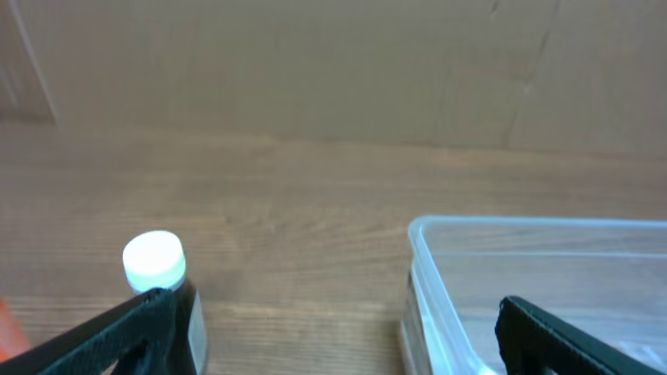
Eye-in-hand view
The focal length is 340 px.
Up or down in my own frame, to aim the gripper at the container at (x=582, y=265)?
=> down
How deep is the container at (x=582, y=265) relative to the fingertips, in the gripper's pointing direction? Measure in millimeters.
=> roughly 166 millimeters
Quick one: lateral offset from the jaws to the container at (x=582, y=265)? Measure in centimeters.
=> right: 21.9 centimeters
